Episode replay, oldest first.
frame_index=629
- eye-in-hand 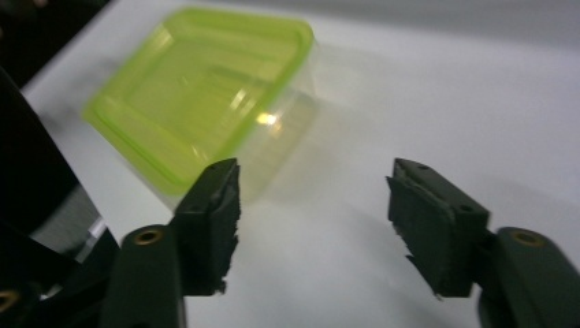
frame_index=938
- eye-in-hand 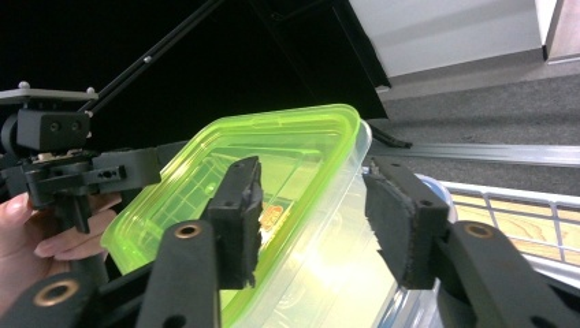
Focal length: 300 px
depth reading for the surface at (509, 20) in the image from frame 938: 48.2 in
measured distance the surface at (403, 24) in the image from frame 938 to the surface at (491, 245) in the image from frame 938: 63.9 in
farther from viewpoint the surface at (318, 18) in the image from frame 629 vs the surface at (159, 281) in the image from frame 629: the surface at (318, 18) in the image from frame 629
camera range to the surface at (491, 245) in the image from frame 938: 2.6 in
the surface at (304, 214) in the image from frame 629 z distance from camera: 6.3 in
